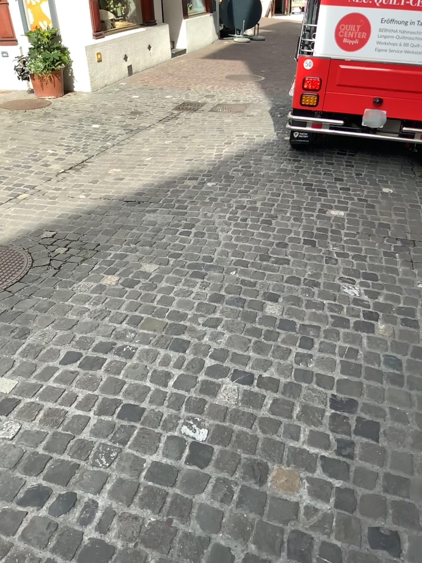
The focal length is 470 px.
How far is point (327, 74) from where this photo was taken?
405 centimetres

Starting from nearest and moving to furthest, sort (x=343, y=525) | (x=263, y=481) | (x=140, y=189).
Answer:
(x=343, y=525) → (x=263, y=481) → (x=140, y=189)

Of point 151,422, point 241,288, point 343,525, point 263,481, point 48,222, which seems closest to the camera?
point 343,525

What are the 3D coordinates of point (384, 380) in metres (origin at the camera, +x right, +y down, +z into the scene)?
(0.77, 0.46, 2.06)

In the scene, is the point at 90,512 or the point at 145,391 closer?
the point at 90,512

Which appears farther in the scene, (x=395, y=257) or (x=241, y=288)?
(x=395, y=257)

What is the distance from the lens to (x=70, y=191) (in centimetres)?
410

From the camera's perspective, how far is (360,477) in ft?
5.42

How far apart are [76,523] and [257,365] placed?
3.23ft

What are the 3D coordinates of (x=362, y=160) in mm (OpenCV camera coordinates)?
(1550, -1166, 4742)

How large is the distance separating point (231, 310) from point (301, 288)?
475 mm

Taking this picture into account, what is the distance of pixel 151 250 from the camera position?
3.07 meters

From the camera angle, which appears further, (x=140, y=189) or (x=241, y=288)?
(x=140, y=189)

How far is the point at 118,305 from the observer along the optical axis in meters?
2.53

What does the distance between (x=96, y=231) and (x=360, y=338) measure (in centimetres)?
199

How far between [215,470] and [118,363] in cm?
71

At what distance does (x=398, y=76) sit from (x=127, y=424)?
3.59 m

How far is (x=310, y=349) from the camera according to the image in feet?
7.32

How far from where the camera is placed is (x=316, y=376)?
6.83ft

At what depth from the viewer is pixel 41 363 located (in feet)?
7.01

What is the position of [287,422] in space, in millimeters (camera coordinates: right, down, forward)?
(309, 583, 1854)

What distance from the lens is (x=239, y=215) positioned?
11.6 ft

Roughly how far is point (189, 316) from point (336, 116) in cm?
269
